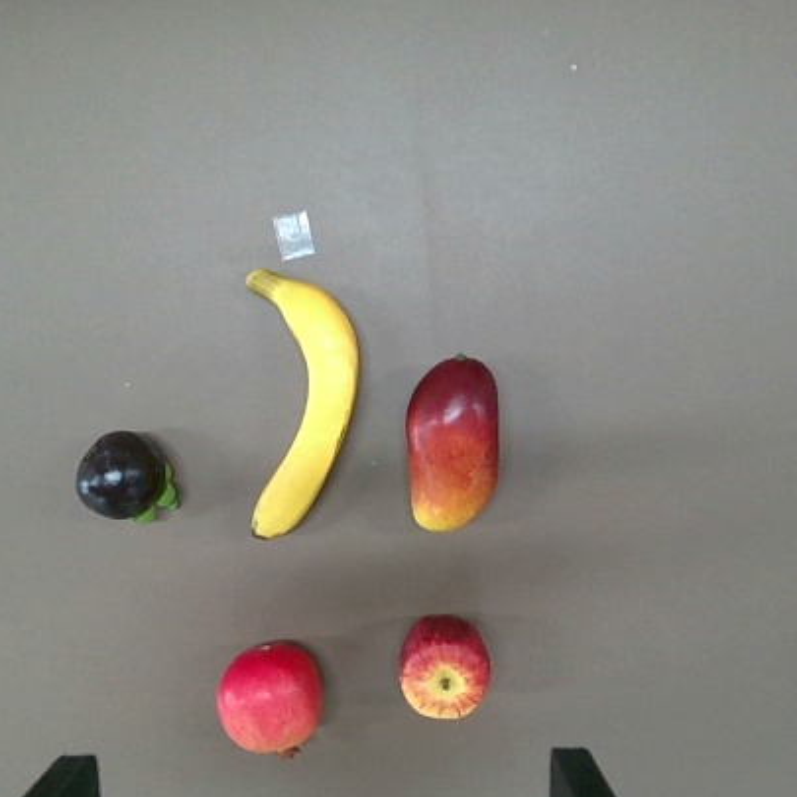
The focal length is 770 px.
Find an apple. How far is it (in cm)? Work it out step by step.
Pixel: (445, 668)
Endpoints: (444, 616), (444, 719)
Size in pixels = 719 − 616 = 103 px
Real size ≈ 7.4 cm
Depth = focal length × real size / size in pixels = 770 × 7.4 / 103 = 55.3 cm
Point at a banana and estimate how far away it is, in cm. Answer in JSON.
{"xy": [315, 406], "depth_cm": 52.4}
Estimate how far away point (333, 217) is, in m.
0.527
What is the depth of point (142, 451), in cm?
53.0
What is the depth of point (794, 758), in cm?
60.2
